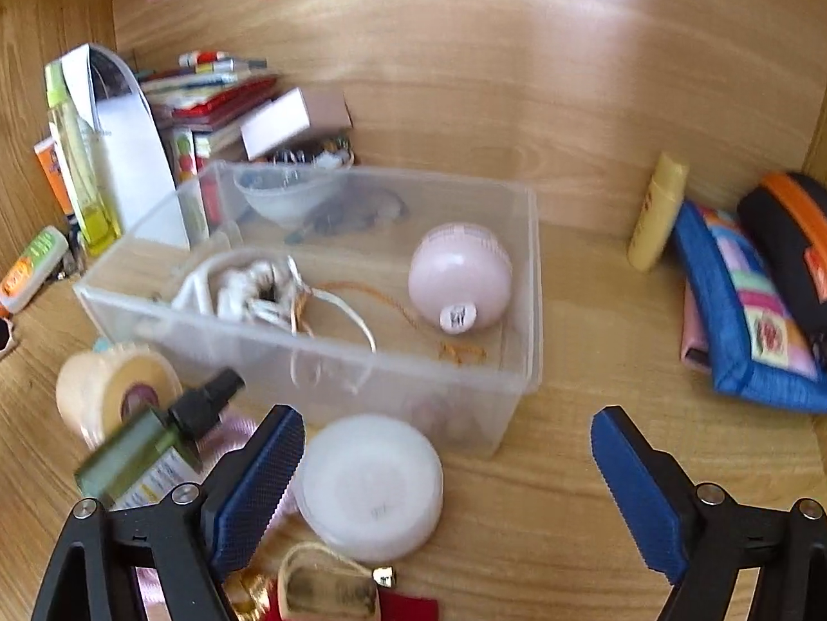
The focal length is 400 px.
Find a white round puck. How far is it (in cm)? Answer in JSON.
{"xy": [368, 487], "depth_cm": 14.9}
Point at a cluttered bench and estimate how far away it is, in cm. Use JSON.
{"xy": [580, 458], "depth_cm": 19.3}
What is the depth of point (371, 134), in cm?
34.5
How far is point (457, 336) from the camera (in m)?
0.251
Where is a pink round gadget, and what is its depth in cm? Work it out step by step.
Position in the image: (458, 278)
Edge pixels: (460, 223), (460, 334)
Apparent span = 334 - 223 = 111 px
Physical span ≈ 6.3 cm
Distance from the camera = focal length · physical span / apparent span = 400 · 6.3 / 111 = 22.7 cm
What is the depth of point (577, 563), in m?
0.151
